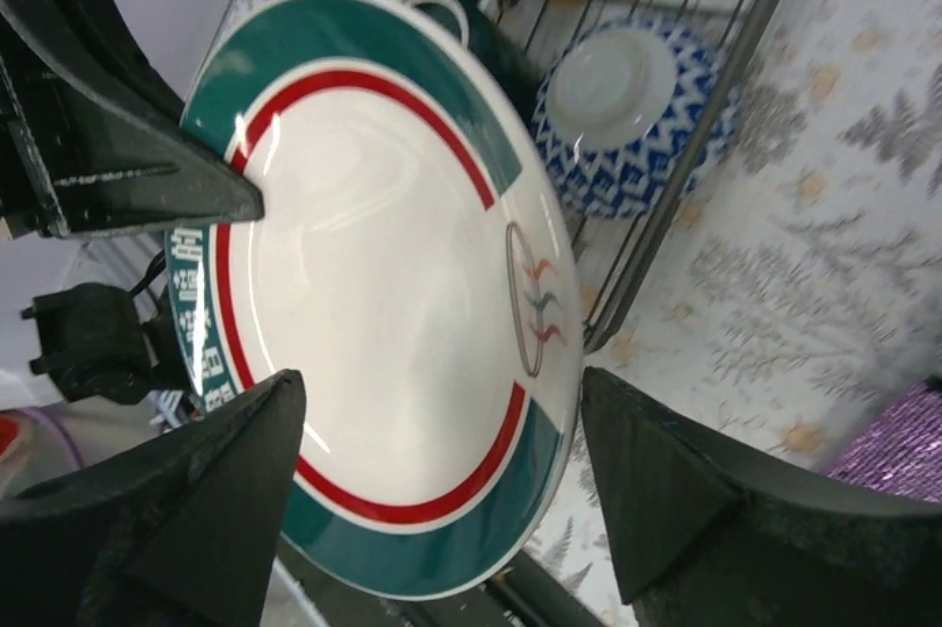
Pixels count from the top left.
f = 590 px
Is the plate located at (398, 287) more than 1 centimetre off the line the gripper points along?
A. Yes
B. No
A
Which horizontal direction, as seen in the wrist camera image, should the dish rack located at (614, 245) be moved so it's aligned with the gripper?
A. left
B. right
A
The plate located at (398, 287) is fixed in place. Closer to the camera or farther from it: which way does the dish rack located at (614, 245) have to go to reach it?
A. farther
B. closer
B
